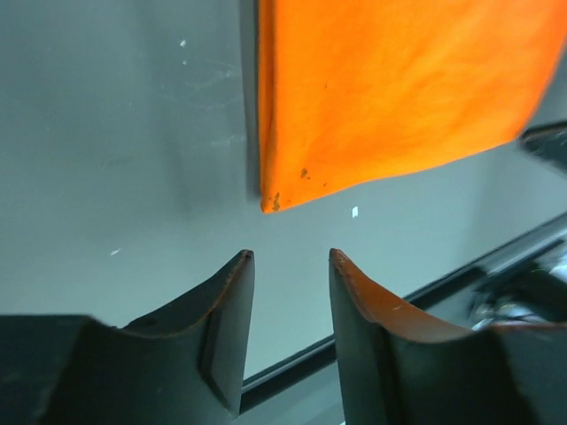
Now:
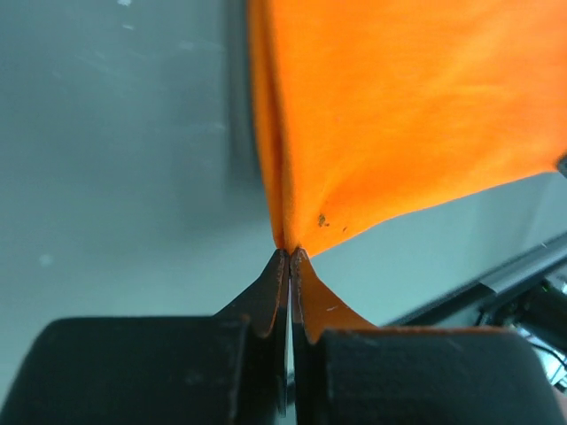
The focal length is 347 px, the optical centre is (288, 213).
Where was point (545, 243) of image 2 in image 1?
[542, 225]
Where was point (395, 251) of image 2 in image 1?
[396, 238]
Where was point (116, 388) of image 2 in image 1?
on the gripper
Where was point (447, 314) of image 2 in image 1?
[446, 296]
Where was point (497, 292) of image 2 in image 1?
[492, 272]
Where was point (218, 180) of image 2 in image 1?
[238, 181]
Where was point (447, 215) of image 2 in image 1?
[444, 204]
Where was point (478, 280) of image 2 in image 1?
[474, 263]
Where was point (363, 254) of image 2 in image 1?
[366, 242]
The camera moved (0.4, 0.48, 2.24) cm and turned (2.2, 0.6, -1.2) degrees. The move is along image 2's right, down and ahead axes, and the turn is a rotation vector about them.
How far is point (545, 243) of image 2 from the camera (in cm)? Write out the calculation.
In image 1: (542, 225)
Lens distortion: small
Without the rotation = (542, 225) rotated by (-2.2, -0.6, 1.2) degrees = (537, 243)
Parallax in x = 537 - 545 = -8 px, too small to triangulate
Estimated depth ≈ 39.4 cm
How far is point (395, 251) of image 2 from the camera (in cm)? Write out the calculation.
In image 1: (396, 238)
Lens distortion: small
Without the rotation = (396, 238) rotated by (-2.2, -0.6, 1.2) degrees = (392, 254)
Parallax in x = 392 - 395 = -3 px, too small to triangulate
Estimated depth ≈ 24.2 cm
